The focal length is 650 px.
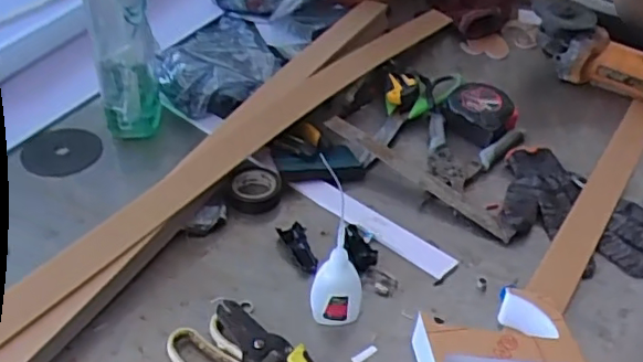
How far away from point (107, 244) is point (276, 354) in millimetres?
195

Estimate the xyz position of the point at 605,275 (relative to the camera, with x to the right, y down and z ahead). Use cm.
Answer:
(28.6, 9.5, 65.7)

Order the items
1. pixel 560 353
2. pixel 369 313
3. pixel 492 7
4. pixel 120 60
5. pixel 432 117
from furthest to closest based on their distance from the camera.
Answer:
pixel 492 7, pixel 432 117, pixel 120 60, pixel 369 313, pixel 560 353

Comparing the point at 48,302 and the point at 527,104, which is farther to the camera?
the point at 527,104

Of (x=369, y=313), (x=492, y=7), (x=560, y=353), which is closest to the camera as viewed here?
(x=560, y=353)

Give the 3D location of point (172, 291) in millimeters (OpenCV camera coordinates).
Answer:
(-139, 104, 609)

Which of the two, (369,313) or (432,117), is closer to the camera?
(369,313)

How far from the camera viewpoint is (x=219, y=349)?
0.554 m

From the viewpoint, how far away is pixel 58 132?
2.546ft

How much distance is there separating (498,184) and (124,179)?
0.432 metres

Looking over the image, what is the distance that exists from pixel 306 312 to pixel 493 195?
26.9cm

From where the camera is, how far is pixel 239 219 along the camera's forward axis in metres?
0.685

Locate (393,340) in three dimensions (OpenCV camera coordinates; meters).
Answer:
(0.064, 0.142, 0.581)

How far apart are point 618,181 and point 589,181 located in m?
0.055

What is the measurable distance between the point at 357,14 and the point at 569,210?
0.418 meters

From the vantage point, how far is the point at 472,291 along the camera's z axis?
62.8cm

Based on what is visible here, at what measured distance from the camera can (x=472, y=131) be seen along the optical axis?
2.620ft

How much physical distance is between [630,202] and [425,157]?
0.233m

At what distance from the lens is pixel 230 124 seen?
72.5cm

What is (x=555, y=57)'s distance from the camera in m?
0.939

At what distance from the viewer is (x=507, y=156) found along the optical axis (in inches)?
31.20

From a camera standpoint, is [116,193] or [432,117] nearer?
[116,193]

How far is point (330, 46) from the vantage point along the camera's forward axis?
0.866 meters
